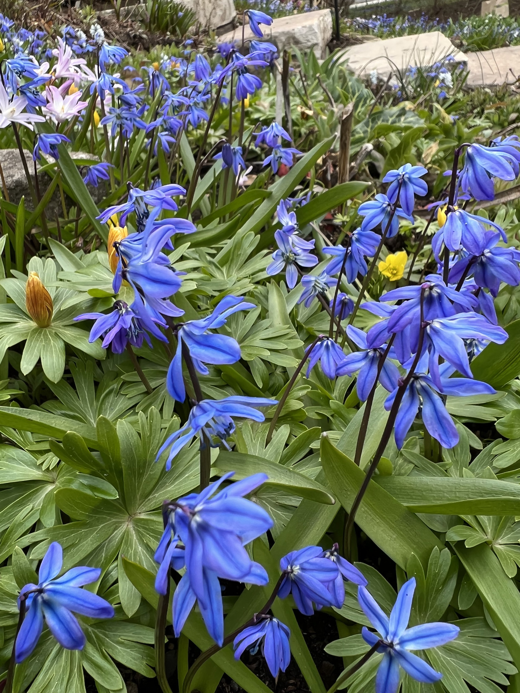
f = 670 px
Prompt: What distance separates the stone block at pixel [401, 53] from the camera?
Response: 1.85 meters

